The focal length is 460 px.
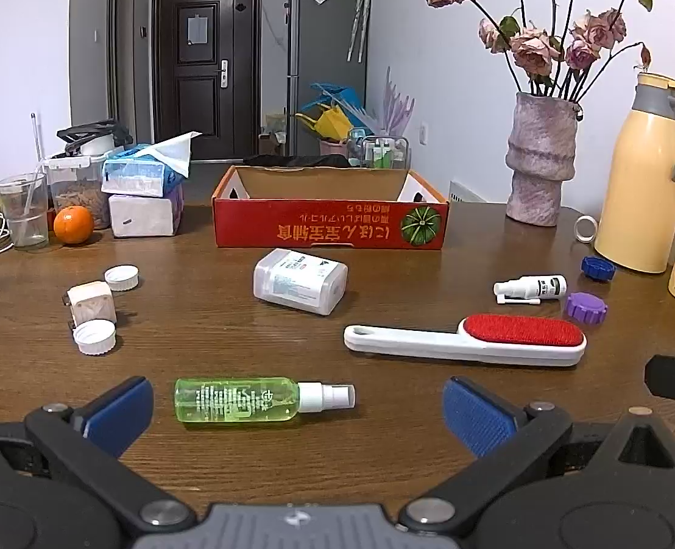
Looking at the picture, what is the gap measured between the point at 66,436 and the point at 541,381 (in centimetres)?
39.1

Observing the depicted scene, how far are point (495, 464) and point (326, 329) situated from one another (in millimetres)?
374

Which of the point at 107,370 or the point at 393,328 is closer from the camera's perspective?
the point at 107,370

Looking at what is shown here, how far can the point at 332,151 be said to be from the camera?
110.80 inches

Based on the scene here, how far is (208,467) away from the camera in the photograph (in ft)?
0.907

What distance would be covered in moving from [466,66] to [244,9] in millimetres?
3581

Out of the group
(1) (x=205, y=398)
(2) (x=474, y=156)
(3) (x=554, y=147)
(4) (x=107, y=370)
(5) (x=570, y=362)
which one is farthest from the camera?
(2) (x=474, y=156)

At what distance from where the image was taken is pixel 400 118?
240.4cm

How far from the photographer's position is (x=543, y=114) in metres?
0.712

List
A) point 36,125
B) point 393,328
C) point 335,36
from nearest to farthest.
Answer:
point 393,328 < point 36,125 < point 335,36

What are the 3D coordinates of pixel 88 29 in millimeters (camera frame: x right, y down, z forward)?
(-1702, -1714, 2491)

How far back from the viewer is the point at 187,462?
0.279m

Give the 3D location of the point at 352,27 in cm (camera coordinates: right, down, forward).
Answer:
(13.4, -175.1, 291.5)

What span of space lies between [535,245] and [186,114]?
4598 mm

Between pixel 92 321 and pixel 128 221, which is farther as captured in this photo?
pixel 128 221

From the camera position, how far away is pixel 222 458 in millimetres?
285

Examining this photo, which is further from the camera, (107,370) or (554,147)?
(554,147)

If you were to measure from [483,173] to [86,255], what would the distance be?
4.434ft

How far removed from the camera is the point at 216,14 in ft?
13.587

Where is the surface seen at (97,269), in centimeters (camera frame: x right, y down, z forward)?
(-31.3, -0.6, 53.8)

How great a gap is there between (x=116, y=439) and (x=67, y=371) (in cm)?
30.4

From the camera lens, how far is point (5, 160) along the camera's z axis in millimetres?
2359

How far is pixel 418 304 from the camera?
501 mm
